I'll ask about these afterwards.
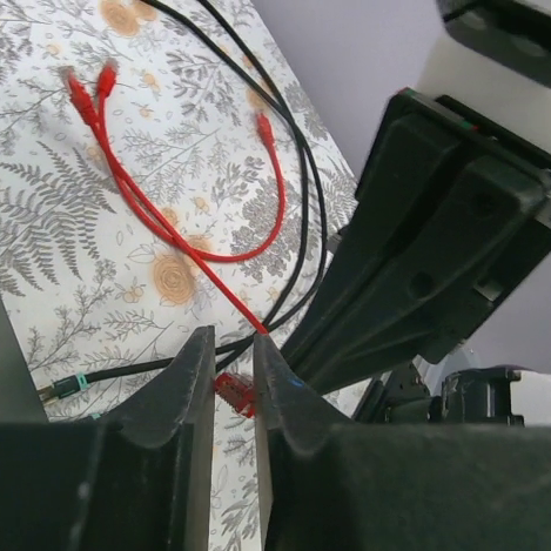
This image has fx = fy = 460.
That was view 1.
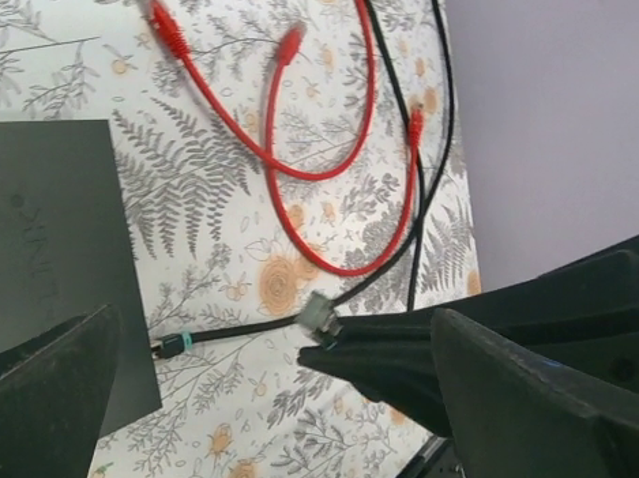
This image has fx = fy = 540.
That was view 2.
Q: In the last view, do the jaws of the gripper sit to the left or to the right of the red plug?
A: right
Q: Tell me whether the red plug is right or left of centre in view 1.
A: left
